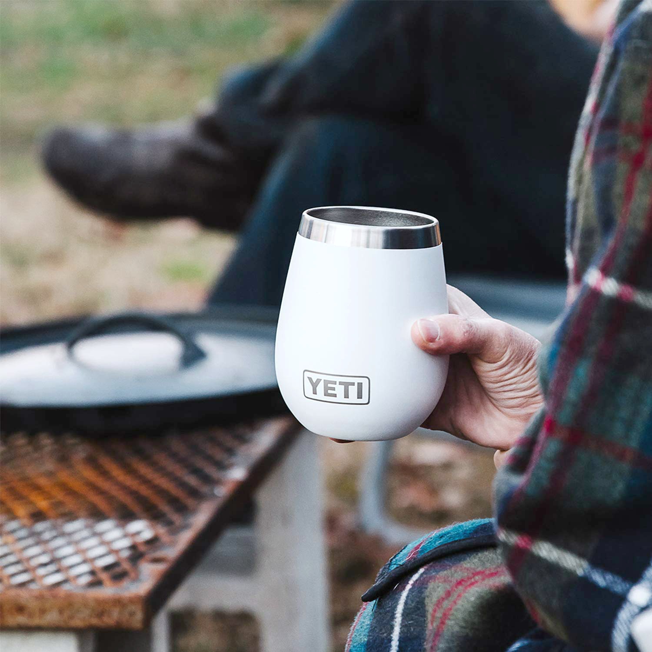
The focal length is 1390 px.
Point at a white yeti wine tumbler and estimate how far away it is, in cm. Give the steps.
Pixel: (360, 321)
Endpoints: (352, 439), (370, 208)
Span in pixels = sqrt((370 - 352)^2 + (439 - 208)^2) = 232 px
True span: about 11.9 cm
Depth = focal length * true span / span in pixels = 1390 * 11.9 / 232 = 71.3 cm
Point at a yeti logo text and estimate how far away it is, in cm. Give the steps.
Pixel: (336, 388)
Endpoints: (303, 383), (368, 392)
Span in pixels = sqrt((368 - 303)^2 + (392 - 383)^2) = 66 px
True span: about 3.4 cm
Depth = focal length * true span / span in pixels = 1390 * 3.4 / 66 = 71.6 cm
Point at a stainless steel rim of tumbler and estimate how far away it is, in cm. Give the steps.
Pixel: (370, 227)
Endpoints: (300, 223), (438, 232)
Span in pixels = sqrt((438 - 300)^2 + (232 - 223)^2) = 138 px
True span: about 7.1 cm
Depth = focal length * true span / span in pixels = 1390 * 7.1 / 138 = 71.5 cm
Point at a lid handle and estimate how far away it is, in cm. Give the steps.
Pixel: (138, 320)
Endpoints: (75, 329), (203, 350)
Span in pixels = sqrt((203 - 75)^2 + (350 - 329)^2) = 130 px
True span: about 10.8 cm
Depth = focal length * true span / span in pixels = 1390 * 10.8 / 130 = 115.5 cm
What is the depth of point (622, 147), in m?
0.61
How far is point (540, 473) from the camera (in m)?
0.62
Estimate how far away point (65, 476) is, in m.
1.02
